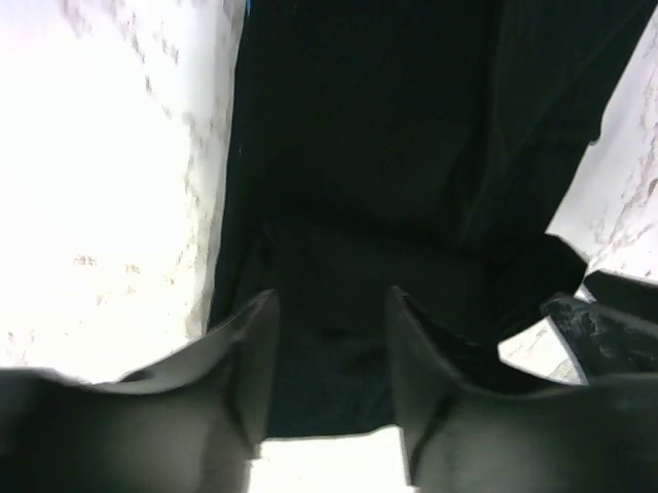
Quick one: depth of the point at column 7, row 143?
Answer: Somewhere near 15 centimeters.
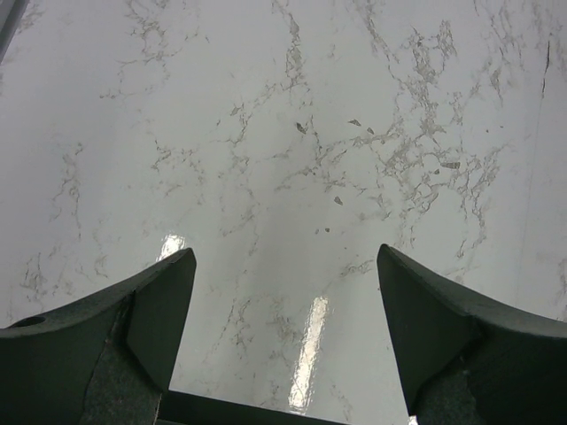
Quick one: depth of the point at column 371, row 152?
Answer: Somewhere near 39 centimeters.
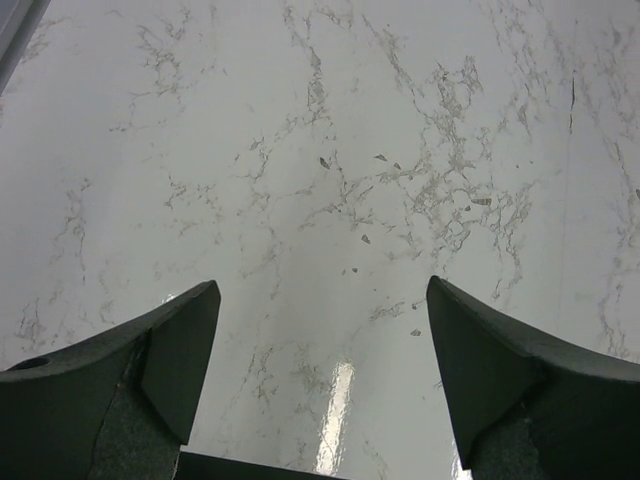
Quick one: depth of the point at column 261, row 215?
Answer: Somewhere near 37 centimeters.
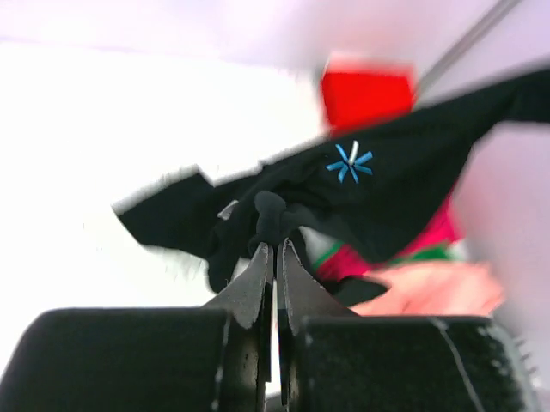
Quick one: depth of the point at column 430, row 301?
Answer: Somewhere near 70 centimeters.
